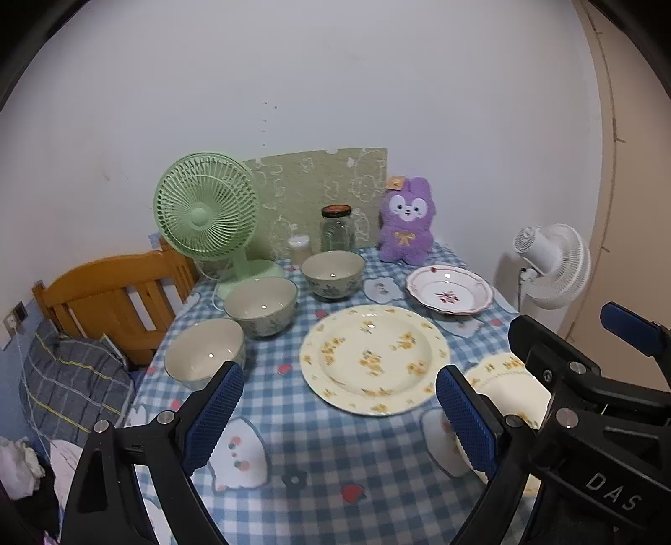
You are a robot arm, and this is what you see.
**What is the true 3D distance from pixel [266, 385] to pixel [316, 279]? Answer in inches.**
7.8

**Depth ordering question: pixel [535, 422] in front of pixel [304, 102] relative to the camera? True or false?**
True.

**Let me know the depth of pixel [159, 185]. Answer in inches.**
13.9

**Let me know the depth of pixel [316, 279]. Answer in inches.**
17.5

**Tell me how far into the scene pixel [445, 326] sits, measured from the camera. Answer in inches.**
16.3

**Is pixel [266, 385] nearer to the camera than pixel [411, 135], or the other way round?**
pixel [266, 385]

